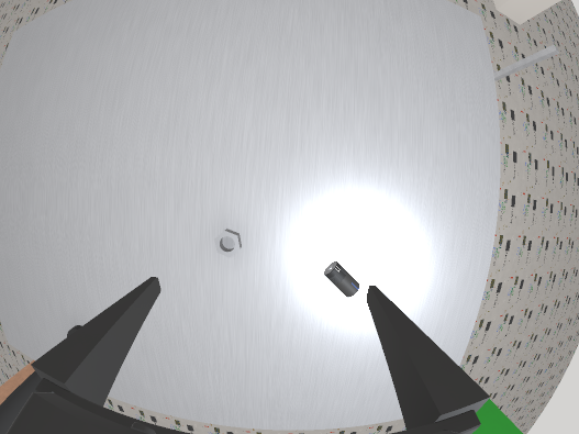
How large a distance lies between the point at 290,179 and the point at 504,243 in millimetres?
1842

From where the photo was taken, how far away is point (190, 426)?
1415 millimetres

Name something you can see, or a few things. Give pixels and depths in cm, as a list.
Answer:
- nut (225, 249): 33.9 cm
- battery (342, 279): 33.3 cm

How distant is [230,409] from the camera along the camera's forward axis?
0.381 meters

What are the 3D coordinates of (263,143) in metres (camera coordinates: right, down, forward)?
(-0.036, -0.099, 0.335)

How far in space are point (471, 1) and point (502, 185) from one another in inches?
59.97

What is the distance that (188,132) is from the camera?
32.9 cm

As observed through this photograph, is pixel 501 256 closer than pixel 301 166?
No

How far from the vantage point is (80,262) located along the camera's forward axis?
341 millimetres

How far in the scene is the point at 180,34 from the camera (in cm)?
31.0

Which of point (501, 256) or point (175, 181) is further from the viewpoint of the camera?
point (501, 256)

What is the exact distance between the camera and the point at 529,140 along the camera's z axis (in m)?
1.289

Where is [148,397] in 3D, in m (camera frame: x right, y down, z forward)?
(-0.284, 0.365, 0.374)

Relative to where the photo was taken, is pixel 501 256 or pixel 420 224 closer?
pixel 420 224

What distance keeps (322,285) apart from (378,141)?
8.75 inches

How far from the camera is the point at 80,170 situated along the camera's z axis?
325mm

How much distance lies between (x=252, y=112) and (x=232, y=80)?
0.059m

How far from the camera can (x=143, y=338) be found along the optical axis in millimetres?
359
